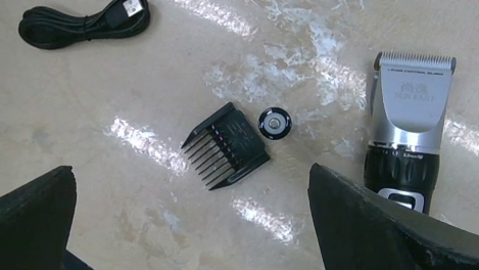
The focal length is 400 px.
If the items were listed from top to bottom as they appear in the image, would the slim black hair clipper @ (x=410, y=91) come after the black guide comb @ (x=224, y=147)?
Answer:
no
Sweeping your eyes across from the left edge, would the slim black hair clipper @ (x=410, y=91) be seen before or after the midpoint?
Answer:
after
To put the slim black hair clipper @ (x=410, y=91) on the opposite side of the black guide comb @ (x=224, y=147) in the camera's view, should it be moved right or left?
Answer:
left
